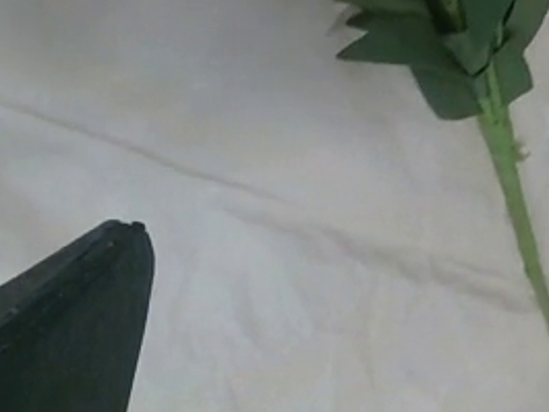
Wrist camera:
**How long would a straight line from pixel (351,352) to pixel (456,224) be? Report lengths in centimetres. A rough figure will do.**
roughly 5 centimetres

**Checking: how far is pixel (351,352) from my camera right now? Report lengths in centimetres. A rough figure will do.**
Its depth is about 25 centimetres.

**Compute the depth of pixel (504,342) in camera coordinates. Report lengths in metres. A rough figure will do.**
The depth is 0.27 metres.

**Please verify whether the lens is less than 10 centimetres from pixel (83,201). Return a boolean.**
false

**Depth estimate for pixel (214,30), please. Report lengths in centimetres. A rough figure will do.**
I'd say 18 centimetres.

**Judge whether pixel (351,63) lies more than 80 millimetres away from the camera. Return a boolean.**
true

